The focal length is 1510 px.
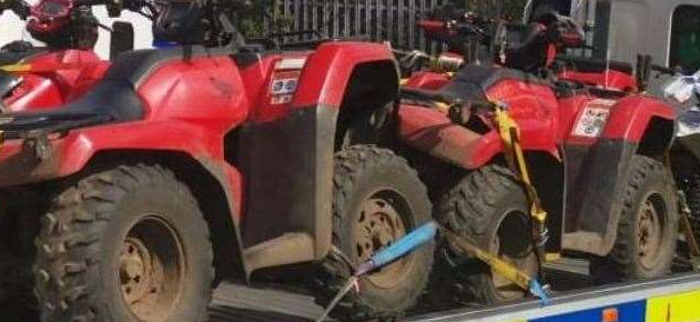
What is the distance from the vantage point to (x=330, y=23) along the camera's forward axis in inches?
595

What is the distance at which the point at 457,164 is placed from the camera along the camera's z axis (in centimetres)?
569

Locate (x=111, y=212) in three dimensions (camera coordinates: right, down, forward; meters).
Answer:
(-0.66, 0.14, 4.18)

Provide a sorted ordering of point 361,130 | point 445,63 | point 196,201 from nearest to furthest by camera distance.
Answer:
point 196,201 → point 361,130 → point 445,63

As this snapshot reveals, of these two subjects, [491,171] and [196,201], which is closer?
[196,201]

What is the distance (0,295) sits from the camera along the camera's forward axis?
492cm

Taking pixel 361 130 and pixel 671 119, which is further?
pixel 671 119

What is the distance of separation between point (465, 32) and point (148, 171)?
2966 mm

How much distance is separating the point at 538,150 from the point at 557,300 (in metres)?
0.68

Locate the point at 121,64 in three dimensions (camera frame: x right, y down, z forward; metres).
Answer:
(-0.72, -0.30, 4.79)

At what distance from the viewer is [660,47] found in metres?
9.78

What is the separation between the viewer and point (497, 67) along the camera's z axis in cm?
657

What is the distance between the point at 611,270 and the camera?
6744 mm

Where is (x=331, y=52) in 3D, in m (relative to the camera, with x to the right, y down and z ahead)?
(-0.06, -0.36, 5.08)

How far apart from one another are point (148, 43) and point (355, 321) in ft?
14.5

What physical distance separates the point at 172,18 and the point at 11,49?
124 cm

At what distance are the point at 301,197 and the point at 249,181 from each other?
0.23 metres

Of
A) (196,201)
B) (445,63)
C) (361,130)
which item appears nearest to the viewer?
(196,201)

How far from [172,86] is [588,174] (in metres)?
2.42

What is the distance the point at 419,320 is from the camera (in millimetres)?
5169

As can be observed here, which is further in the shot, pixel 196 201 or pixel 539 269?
pixel 539 269

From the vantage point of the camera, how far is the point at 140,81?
4.68m

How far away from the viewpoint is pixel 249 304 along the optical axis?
5.81 metres
